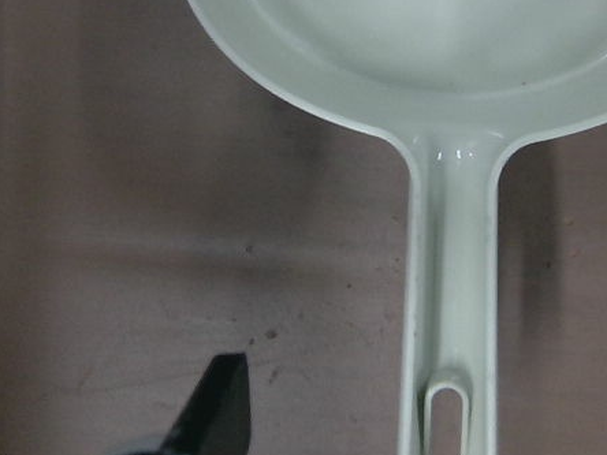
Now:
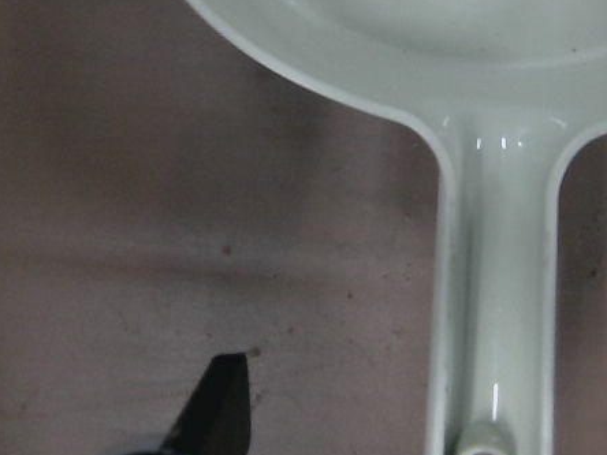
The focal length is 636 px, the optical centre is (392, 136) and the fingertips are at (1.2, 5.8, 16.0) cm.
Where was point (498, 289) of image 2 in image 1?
[457, 265]
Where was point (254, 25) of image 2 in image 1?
[273, 67]
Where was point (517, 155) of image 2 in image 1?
[469, 162]
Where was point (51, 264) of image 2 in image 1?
[106, 261]
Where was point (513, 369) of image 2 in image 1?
[468, 325]
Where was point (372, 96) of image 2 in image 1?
[361, 119]
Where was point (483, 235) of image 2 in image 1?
[445, 224]
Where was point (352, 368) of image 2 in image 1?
[351, 347]
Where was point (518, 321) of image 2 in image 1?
[471, 288]
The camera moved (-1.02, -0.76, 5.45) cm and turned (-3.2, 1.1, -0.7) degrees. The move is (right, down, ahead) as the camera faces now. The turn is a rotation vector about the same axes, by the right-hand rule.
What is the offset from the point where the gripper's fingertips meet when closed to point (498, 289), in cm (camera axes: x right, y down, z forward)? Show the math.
Match in image 1: (457, 265)
Lens distortion: small
Without the rotation = (457, 265) rotated by (3.2, -1.1, 0.7) degrees = (443, 229)
Shift in y = 229 − 289 = -60 px
Pixels from centre = 229 − 136 = 93 px
Depth = (focal length × move down − pixels from centre × move ahead) / shift = (636 × (-0.76) − 93 × 5.45) / (-60) = (-483.36 − 506.85) / (-60) = -990.21 / (-60) = 16.5 cm
Right of the camera = (x − centre x) × depth / focal length = (498 − 392) × 16.5 / 636 = 2.8 cm
Down from the camera = (y − centre y) × depth / focal length = (289 − 136) × 16.5 / 636 = 4.0 cm
Offset = (right, down, depth) − fingertips = (2.8, 4.0, 16.5) − (1.2, 5.8, 16.0) = (1.6, -1.8, 0.5) cm
Is that point where the fingertips would close? maybe
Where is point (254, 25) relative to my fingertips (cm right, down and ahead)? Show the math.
Match in image 1: (273, 67)
Lens distortion: small
Without the rotation = (273, 67) rotated by (3.2, -1.1, 0.7) degrees = (260, 29)
Shift in x = 260 − 254 = 6 px, too small to triangulate
Depth ≈ 18.5 cm
Right of the camera = (x − centre x) × depth / focal length = (254 − 392) × 18.5 / 636 = -4.0 cm
Down from the camera = (y − centre y) × depth / focal length = (25 − 136) × 18.5 / 636 = -3.2 cm
Offset = (right, down, depth) − fingertips = (-4.0, -3.2, 18.5) − (1.2, 5.8, 16.0) = (-5.2, -9.0, 2.5) cm
Is that point where the fingertips would close? no
